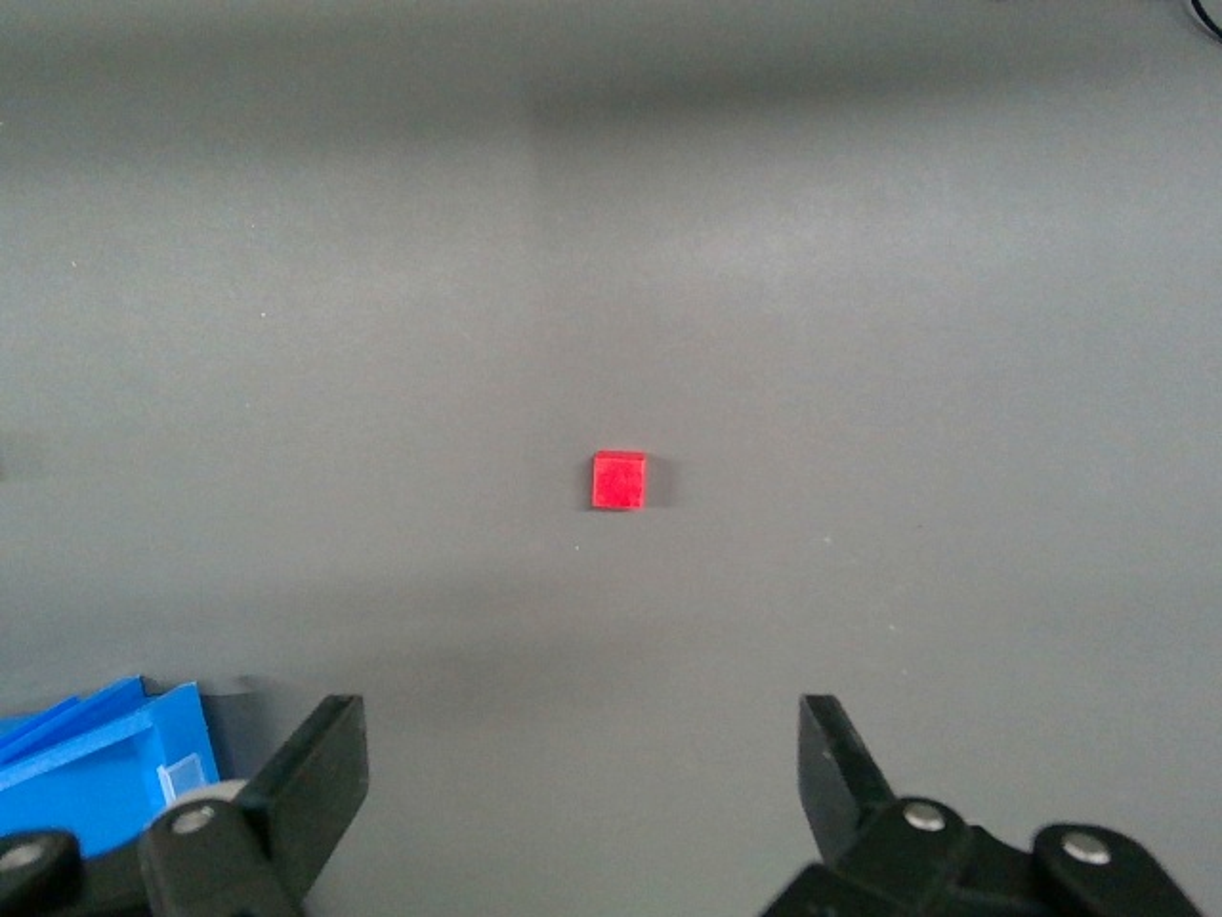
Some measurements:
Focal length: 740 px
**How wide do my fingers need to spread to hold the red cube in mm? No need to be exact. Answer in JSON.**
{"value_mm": 37}

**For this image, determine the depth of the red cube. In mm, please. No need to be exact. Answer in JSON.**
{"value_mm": 533}

